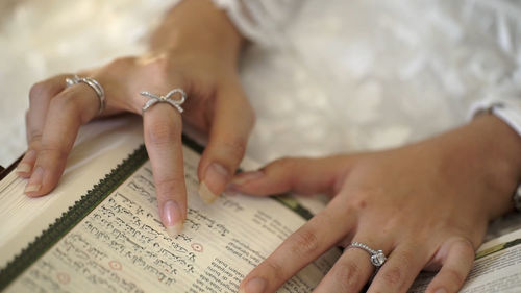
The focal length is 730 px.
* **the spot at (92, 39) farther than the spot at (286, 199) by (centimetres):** 6.6
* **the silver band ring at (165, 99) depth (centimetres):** 35.4
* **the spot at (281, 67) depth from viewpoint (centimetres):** 46.1
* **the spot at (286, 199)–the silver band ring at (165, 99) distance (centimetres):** 8.5
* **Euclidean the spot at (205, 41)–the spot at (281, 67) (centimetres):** 6.2
